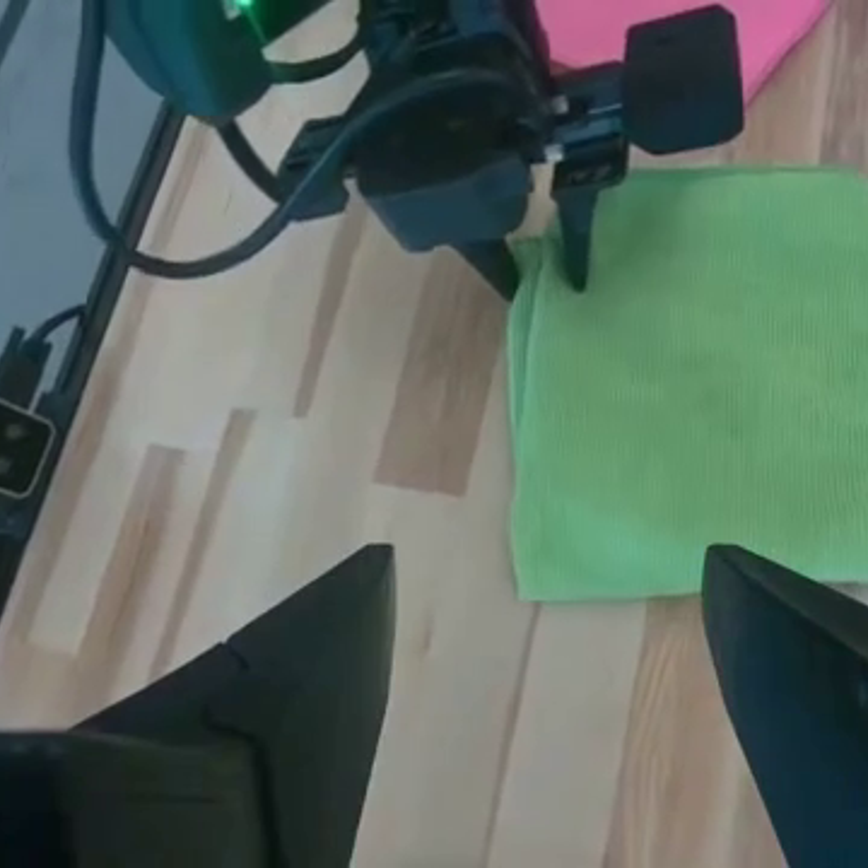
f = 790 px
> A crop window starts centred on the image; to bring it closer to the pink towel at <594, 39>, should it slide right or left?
right
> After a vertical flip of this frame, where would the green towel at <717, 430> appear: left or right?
right
